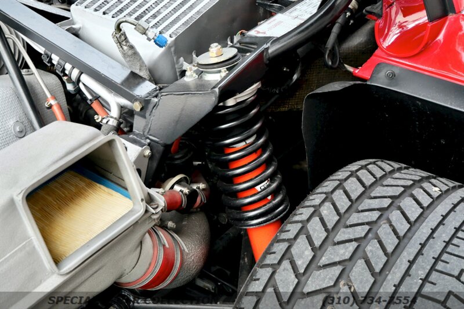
The width of the black coil spring at (237, 134) is 0.4ft.
The physical width of the pleated air filter element at (76, 209) comes out to 0.4ft.
Depth-wise, of the pleated air filter element at (76, 209) and the black coil spring at (237, 134), the nearer is the pleated air filter element.
A grasp on the orange shock absorber body at (262, 231) requires a jaw opening of about 0.2ft.
The orange shock absorber body at (262, 231) has a depth from the camera of 4.3ft.
